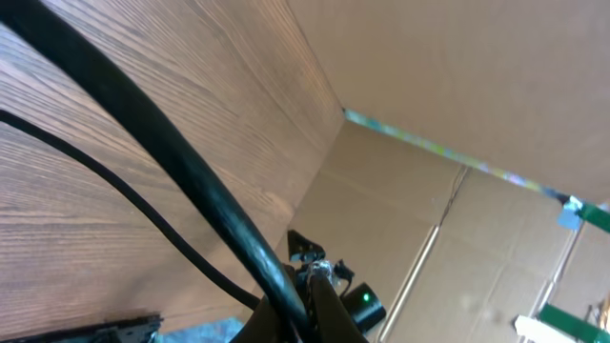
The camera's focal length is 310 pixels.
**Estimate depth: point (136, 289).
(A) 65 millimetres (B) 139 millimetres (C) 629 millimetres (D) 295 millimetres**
(C) 629 millimetres

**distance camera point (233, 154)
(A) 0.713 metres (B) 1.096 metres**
(A) 0.713 metres

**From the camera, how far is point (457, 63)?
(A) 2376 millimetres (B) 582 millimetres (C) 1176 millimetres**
(B) 582 millimetres

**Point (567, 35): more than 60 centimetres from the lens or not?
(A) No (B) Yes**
(A) No

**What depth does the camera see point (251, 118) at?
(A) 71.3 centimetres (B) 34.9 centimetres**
(A) 71.3 centimetres

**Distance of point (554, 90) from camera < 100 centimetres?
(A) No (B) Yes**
(B) Yes

